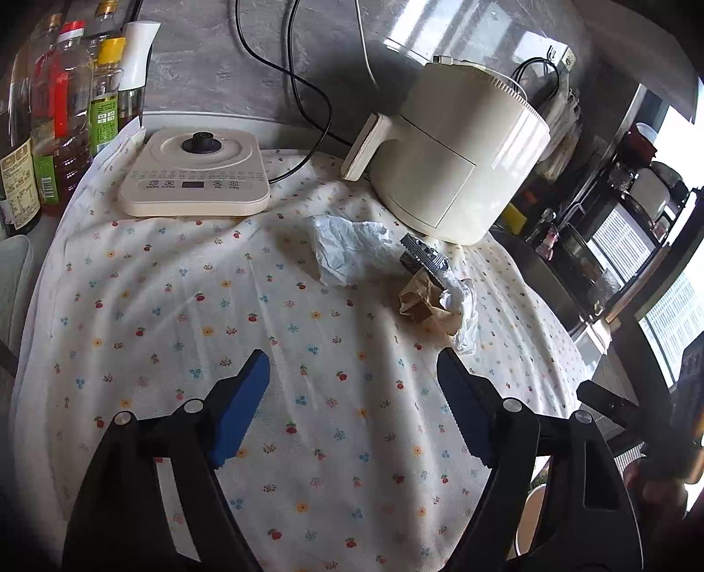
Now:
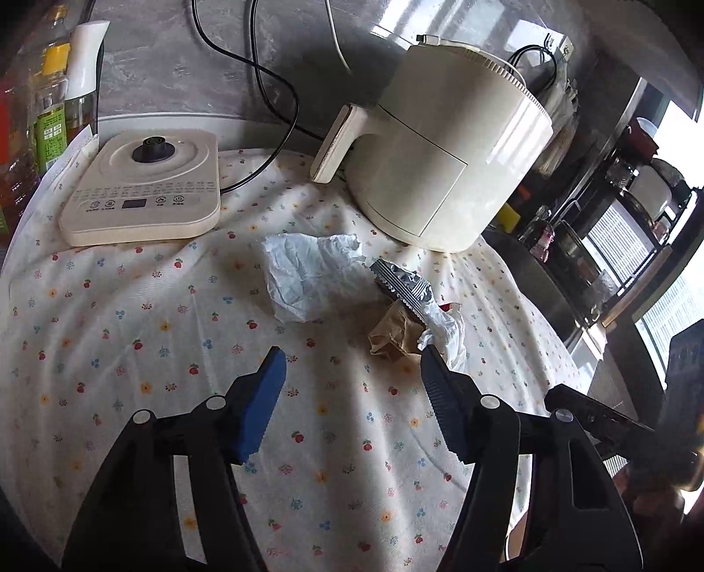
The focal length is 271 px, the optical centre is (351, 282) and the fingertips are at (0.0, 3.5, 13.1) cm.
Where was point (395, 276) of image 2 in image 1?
[420, 248]
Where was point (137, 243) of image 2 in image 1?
[196, 217]
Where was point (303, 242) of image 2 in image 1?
[342, 223]
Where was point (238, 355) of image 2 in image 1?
[291, 308]
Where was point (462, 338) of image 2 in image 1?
[474, 306]
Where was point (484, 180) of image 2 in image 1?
[490, 183]
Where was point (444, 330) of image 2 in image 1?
[460, 291]
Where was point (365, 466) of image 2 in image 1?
[399, 403]
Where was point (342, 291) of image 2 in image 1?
[375, 263]
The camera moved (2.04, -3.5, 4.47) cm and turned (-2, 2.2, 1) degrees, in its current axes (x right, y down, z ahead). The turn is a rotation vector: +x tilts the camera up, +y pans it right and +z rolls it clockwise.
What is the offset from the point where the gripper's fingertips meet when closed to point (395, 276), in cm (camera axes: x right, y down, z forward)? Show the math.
Match in image 1: (420, 248)
Lens distortion: small
Corrected for the turn = (420, 248) rotated by (2, -2.2, -1) degrees = (409, 238)
Disparity in y = 238 − 276 = -38 px
Pixels from centre = 238 − 282 = -44 px
Depth = (focal length × move down − pixels from centre × move ahead) / disparity = (271 × (-3.5) − (-44) × 4.47) / (-38) = (-948.5 − (-196.68)) / (-38) = -751.82 / (-38) = 19.8 cm
Right of the camera = (x − centre x) × depth / focal length = (395 − 351) × 19.8 / 271 = 3.2 cm
Down from the camera = (y − centre y) × depth / focal length = (276 − 282) × 19.8 / 271 = -0.4 cm
Offset = (right, down, depth) − fingertips = (3.2, -0.4, 19.8) − (0.0, 3.5, 13.1) = (3.2, -3.9, 6.7) cm
If I closed now, would that point be between the fingertips? no
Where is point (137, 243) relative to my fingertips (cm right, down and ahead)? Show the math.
Match in image 1: (196, 217)
Lens distortion: too large to triangulate
Depth by eye ≈ 17.3 cm
Right of the camera ≈ -17.9 cm
Down from the camera ≈ -3.2 cm
Offset = (right, down, depth) − fingertips = (-17.9, -3.2, 17.3) − (0.0, 3.5, 13.1) = (-17.9, -6.7, 4.2) cm
If I closed now, would that point be between the fingertips? no
